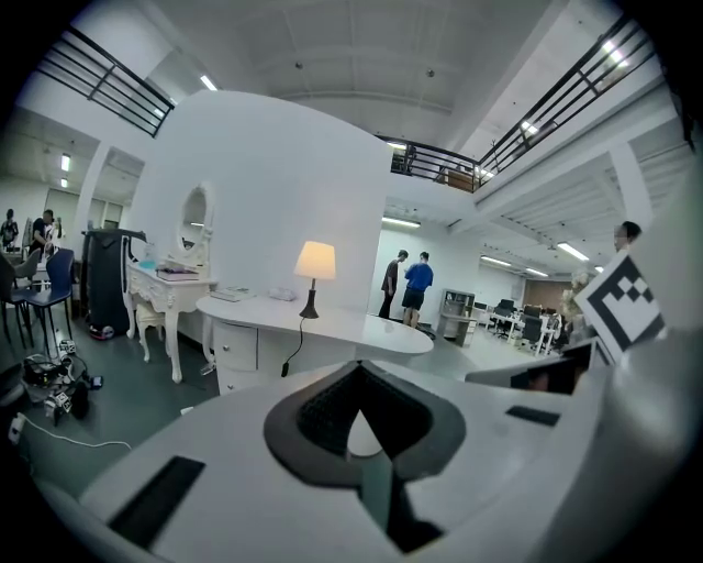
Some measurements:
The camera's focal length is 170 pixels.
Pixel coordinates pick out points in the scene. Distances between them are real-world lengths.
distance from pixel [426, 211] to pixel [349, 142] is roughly 2.54 meters
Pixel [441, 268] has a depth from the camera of 3.76 meters.
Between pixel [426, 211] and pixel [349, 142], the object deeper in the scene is pixel [426, 211].
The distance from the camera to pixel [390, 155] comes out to 1.10 meters.
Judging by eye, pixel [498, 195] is 1.90 meters from the camera.
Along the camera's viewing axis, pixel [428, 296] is 3.80 meters out.
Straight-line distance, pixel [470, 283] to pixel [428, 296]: 1.23 meters.
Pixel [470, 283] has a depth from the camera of 3.76 meters.
